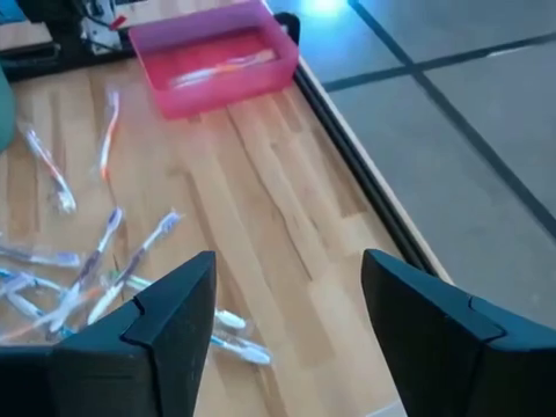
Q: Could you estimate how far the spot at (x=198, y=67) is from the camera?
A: 0.687 m
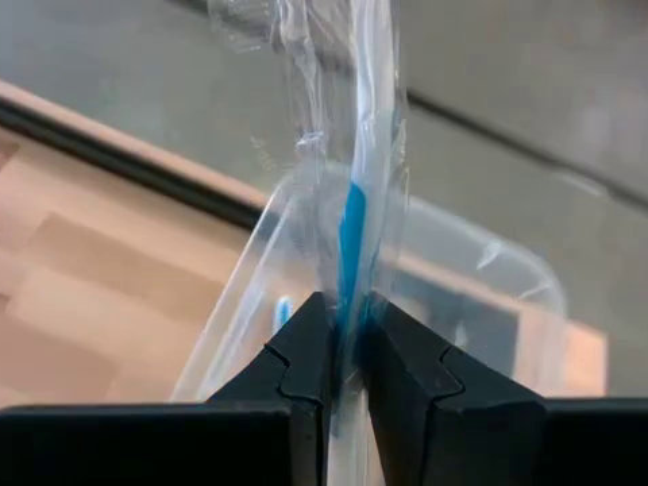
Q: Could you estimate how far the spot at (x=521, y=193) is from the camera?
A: 1.624 m
